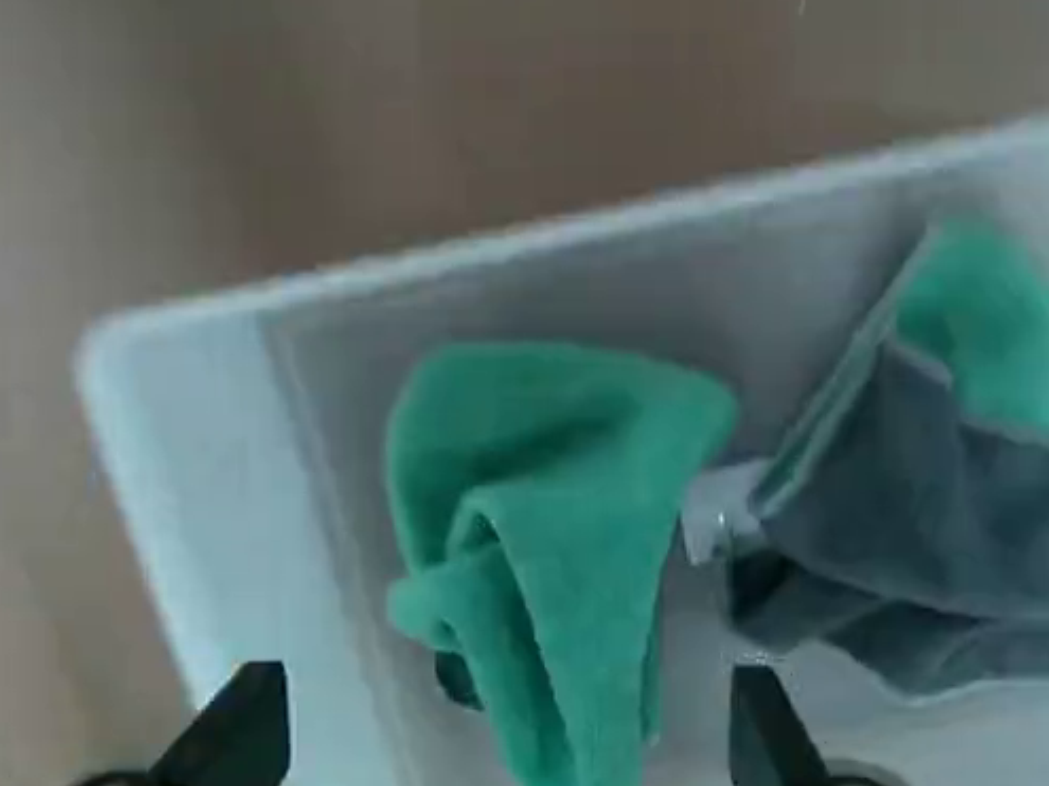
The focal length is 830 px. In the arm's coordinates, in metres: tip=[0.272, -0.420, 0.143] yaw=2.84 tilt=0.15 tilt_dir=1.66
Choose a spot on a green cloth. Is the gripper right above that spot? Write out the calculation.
Green cloth: pixel (554, 554)
Where the gripper would land: (516, 500)
Gap right in the picture ≈ 0.011 m
Gap up in the picture ≈ -0.015 m
Picture right, in the arm's axes = (cos(yaw), sin(yaw)) = (cos(2.84), sin(2.84)) = (-0.955, 0.297)
Picture up, in the arm's axes = (-sin(yaw), cos(yaw)) = (-0.297, -0.955)
Move = gap right × picture right + gap up × picture up = 0.011 × (-0.955, 0.297) + (-0.015) × (-0.297, -0.955) = (-0.006, 0.018) m
New position = tip + move = (0.272, -0.420) + (-0.006, 0.018) = (0.266, -0.402) m
Distance to move = √((-0.006)² + 0.018²) = 0.019 m
Lined up (within 0.02 m)? 0.019 < 0.02, so yes
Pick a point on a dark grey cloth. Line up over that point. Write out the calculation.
Dark grey cloth: pixel (958, 530)
Where the gripper would land: (516, 500)
Gap right in the picture ≈ 0.142 m
Gap up in the picture ≈ -0.015 m
Picture right, in the arm's axes = (cos(yaw), sin(yaw)) = (cos(2.84), sin(2.84)) = (-0.955, 0.297)
Picture up, in the arm's axes = (-sin(yaw), cos(yaw)) = (-0.297, -0.955)
Move = gap right × picture right + gap up × picture up = 0.142 × (-0.955, 0.297) + (-0.015) × (-0.297, -0.955) = (-0.131, 0.056) m
New position = tip + move = (0.272, -0.420) + (-0.131, 0.056) = (0.141, -0.364) m
Distance to move = √((-0.131)² + 0.056²) = 0.142 m
Lined up before the move (within 0.02 m)? 0.142 ≥ 0.02, so no
